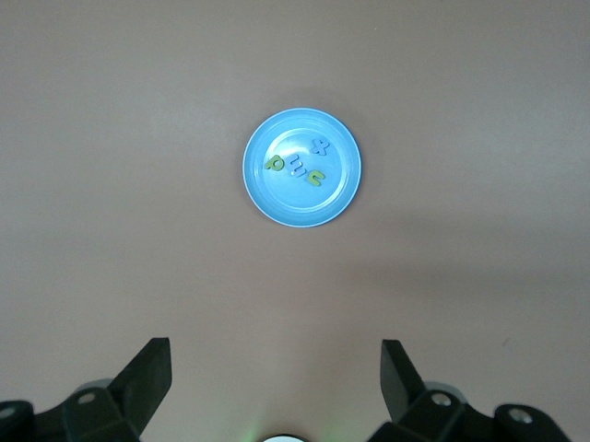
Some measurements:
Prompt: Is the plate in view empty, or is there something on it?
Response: The plate has a few small letter-shaped pieces on it.

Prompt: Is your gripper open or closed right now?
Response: It is open.

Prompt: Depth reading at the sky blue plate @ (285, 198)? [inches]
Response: Maybe 24.7 inches.

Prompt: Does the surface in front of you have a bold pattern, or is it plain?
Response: The surface is plain, with only soft shadows and faint reflections on it.

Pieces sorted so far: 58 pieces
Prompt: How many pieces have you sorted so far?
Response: I have sorted 58 pieces so far.

